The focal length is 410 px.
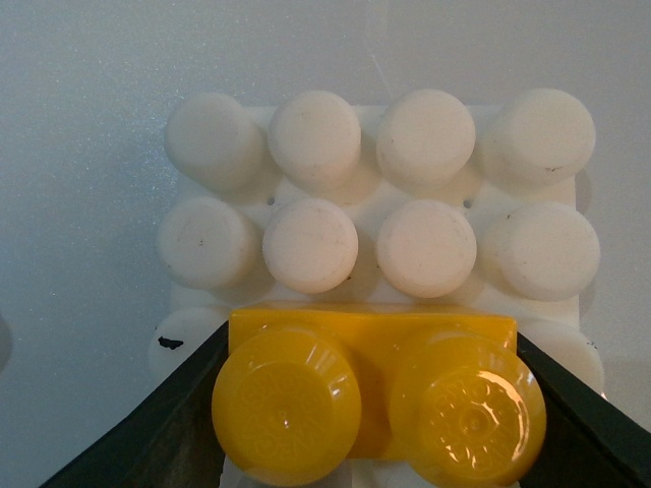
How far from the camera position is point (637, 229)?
127 millimetres

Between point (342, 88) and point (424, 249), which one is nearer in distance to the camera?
point (424, 249)

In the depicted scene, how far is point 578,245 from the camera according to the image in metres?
0.100

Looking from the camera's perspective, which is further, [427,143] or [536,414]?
[427,143]

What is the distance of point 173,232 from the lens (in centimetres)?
11.1

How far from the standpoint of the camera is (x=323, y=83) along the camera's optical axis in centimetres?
14.0

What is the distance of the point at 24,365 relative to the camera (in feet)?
0.463

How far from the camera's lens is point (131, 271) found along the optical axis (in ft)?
0.463

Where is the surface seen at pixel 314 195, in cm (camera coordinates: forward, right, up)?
(12.2, -0.3, 1.6)

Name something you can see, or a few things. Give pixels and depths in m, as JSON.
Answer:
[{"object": "yellow block", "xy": [371, 390], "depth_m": 0.080}]

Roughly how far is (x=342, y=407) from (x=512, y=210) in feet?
0.264

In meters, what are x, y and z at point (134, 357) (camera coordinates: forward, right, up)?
(0.138, -0.065, -0.037)

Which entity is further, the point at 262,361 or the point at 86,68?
the point at 86,68

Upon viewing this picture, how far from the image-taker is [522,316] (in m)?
0.113

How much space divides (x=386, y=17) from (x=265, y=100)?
5.1cm

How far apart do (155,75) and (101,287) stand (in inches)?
3.09

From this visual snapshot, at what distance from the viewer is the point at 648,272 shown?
12.6cm

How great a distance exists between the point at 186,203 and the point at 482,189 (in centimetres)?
8.6
